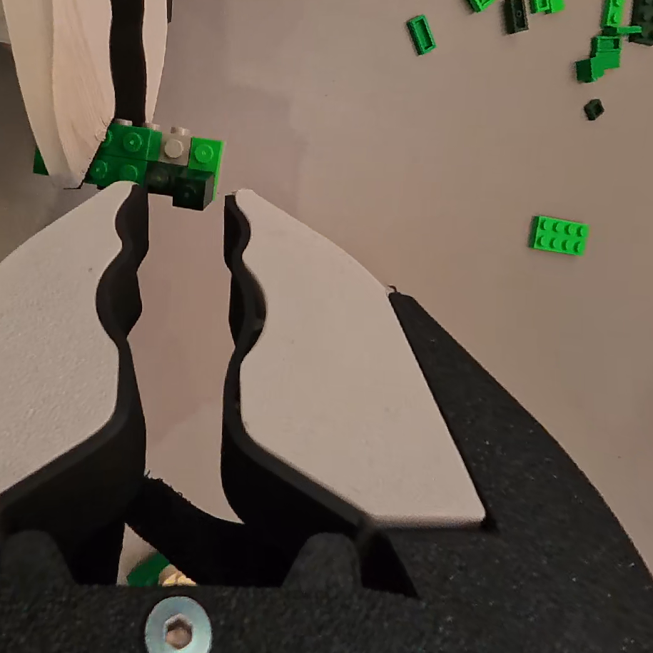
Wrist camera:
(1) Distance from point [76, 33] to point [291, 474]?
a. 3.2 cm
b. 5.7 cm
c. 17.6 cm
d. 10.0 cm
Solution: d
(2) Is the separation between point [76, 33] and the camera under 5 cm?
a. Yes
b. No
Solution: b
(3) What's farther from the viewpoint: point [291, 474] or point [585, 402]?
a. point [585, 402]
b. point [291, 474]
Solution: a
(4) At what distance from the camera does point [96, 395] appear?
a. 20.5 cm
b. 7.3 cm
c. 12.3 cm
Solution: b
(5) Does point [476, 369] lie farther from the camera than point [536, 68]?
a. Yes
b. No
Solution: b
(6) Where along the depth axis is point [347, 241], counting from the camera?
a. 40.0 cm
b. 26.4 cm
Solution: b
